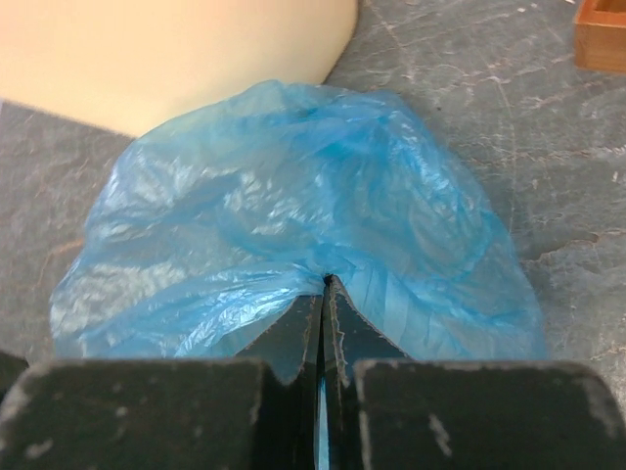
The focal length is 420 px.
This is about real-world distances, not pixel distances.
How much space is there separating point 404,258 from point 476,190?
0.07m

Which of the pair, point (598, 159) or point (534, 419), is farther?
point (598, 159)

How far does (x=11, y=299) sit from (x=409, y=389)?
67.3 cm

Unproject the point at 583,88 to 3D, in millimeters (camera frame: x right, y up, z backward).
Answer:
(154, 83, -234)

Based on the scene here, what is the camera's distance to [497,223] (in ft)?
0.80

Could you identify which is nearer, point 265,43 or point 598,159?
point 598,159

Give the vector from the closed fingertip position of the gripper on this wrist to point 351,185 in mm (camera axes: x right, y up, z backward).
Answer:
(19, 46, -94)

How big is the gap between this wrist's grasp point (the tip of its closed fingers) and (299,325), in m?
0.05

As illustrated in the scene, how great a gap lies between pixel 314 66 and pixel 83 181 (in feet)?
1.11

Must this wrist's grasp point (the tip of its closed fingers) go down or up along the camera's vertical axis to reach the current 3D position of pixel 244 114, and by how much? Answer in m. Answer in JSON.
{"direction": "up", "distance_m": 0.093}

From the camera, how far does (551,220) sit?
9.25 inches

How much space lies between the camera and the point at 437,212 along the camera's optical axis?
23.7 centimetres

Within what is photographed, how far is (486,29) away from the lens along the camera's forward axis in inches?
10.54

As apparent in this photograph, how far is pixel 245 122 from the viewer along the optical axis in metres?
0.27

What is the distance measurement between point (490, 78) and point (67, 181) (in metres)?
0.49

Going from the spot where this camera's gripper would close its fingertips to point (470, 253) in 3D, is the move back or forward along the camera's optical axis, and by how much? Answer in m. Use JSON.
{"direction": "forward", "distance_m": 0.080}

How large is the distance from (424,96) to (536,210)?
106 millimetres

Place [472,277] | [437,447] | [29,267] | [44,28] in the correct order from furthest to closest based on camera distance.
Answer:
1. [29,267]
2. [472,277]
3. [44,28]
4. [437,447]

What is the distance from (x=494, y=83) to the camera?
261 mm

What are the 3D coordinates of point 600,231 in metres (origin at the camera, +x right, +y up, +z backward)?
(0.155, 0.002, -0.222)

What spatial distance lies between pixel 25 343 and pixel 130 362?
61.5cm

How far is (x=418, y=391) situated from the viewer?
3.1 centimetres

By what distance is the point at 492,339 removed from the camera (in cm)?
20.9

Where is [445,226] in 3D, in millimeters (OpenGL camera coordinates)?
(74, 5, -234)

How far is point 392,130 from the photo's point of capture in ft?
0.86

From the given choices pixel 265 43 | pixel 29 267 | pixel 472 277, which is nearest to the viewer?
pixel 472 277

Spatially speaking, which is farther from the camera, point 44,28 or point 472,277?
point 472,277
